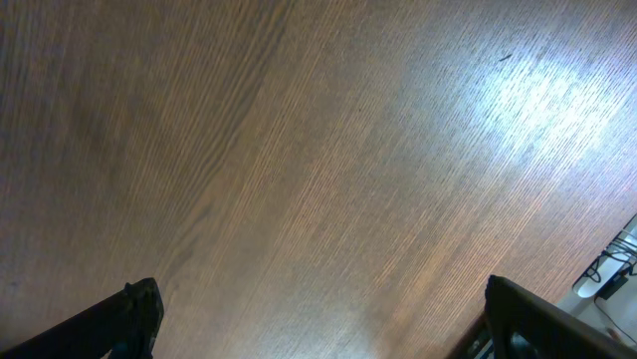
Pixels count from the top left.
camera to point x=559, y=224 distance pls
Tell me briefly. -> Roughly 31.2 centimeters.
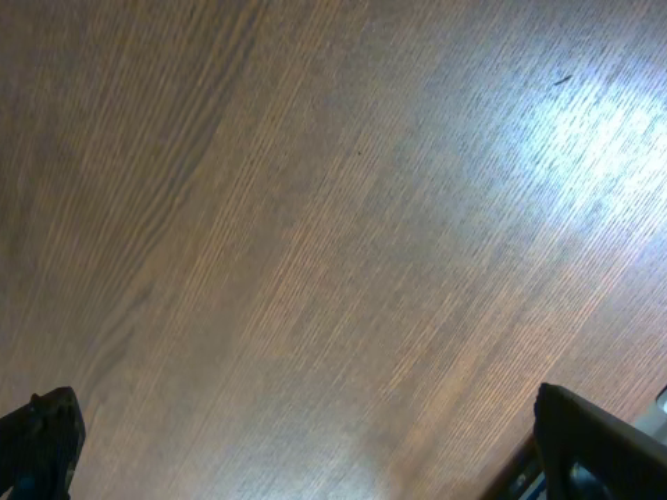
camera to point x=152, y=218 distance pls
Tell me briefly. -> Roughly 27.6 centimeters.
